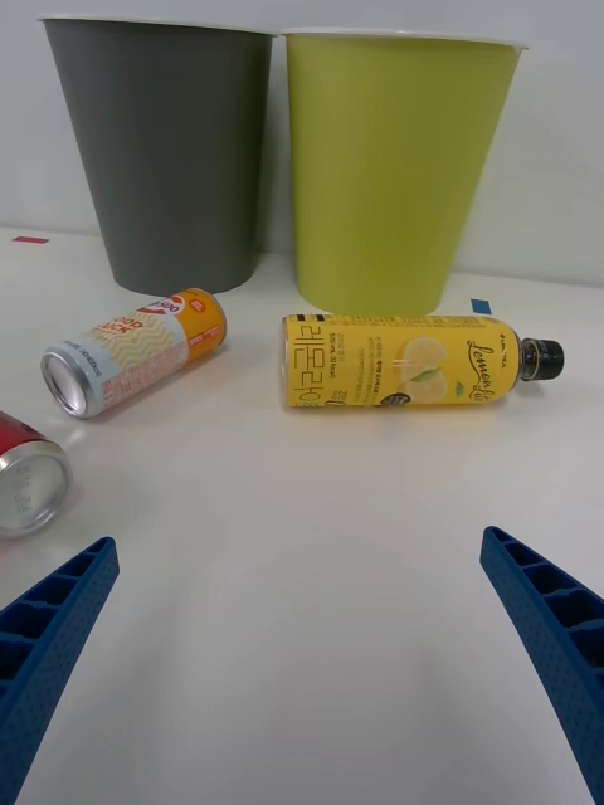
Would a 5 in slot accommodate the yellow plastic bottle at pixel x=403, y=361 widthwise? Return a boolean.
true
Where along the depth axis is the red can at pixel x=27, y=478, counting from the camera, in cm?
23.8 cm
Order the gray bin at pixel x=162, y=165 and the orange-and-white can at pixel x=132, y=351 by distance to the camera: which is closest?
the orange-and-white can
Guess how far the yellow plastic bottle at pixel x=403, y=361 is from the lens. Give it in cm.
32.6 cm
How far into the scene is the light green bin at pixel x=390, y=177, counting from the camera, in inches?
15.7 in
